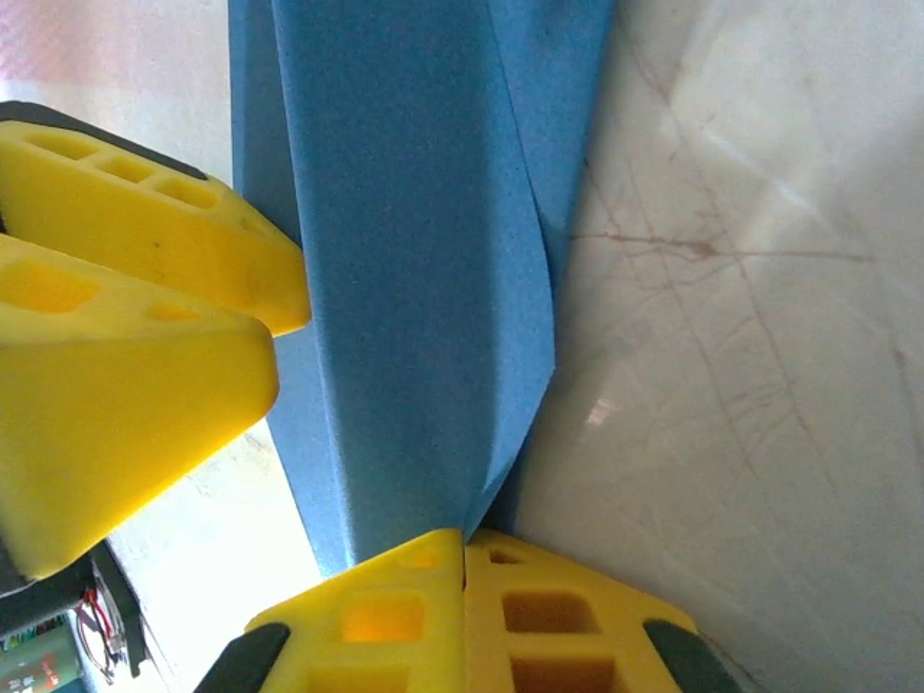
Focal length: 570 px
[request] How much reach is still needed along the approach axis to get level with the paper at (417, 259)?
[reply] 1.0 cm from the fingertips.
